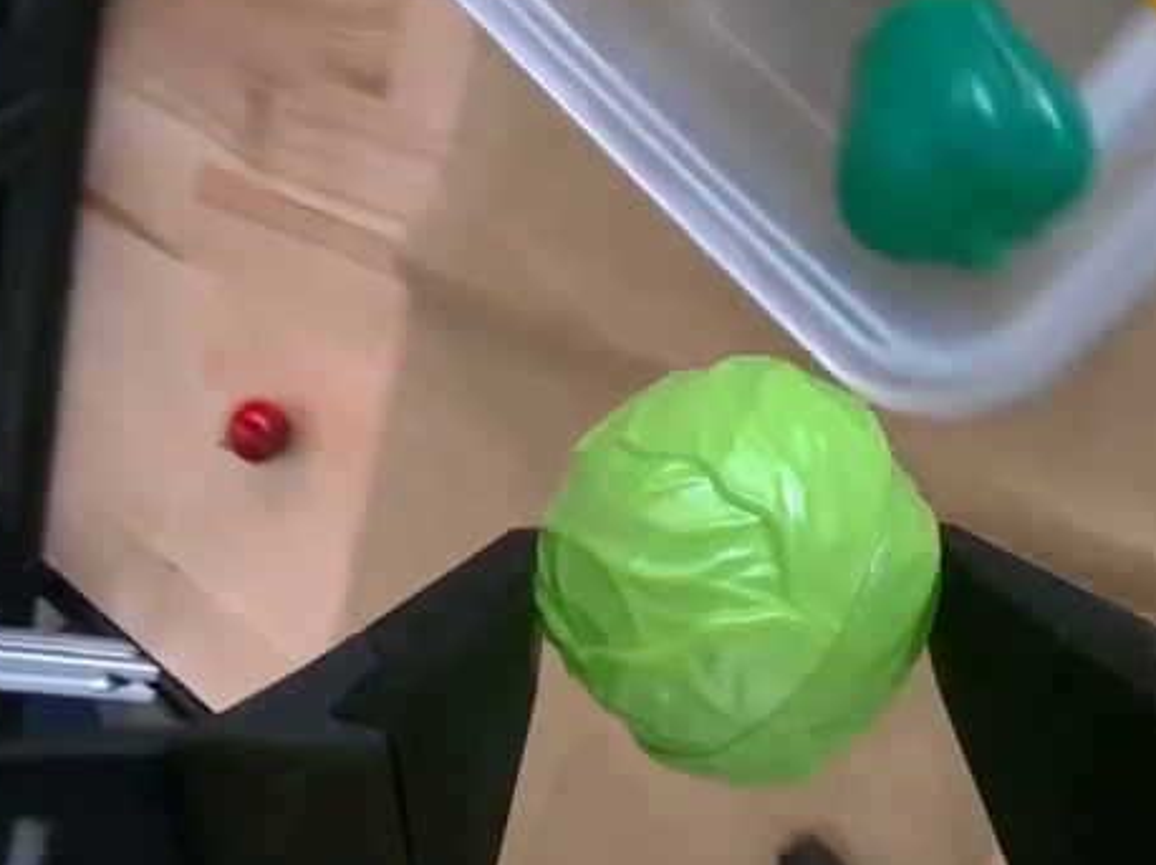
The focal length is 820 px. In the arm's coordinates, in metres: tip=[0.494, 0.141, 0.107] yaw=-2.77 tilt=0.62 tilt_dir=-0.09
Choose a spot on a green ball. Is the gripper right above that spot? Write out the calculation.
Green ball: pixel (740, 548)
Going straight down, the gripper lands at: (743, 562)
Gap right in the image ≈ 0.010 m
Gap up in the image ≈ 0.008 m
Image right, in the arm's axes = (cos(yaw), sin(yaw)) = (cos(-2.77), sin(-2.77)) = (-0.932, -0.363)
Image up, in the arm's axes = (-sin(yaw), cos(yaw)) = (0.363, -0.932)
Move = gap right * image right + gap up * image up = 0.010 * (-0.932, -0.363) + 0.008 * (0.363, -0.932) = (-0.006, -0.011) m
Goal = tip + move = (0.494, 0.141) + (-0.006, -0.011) = (0.488, 0.130) m
Length of the move = sqrt((-0.006)^2 + (-0.011)^2) = 0.013 m
Lined up (within 0.02 m)? 0.013 < 0.02, so yes
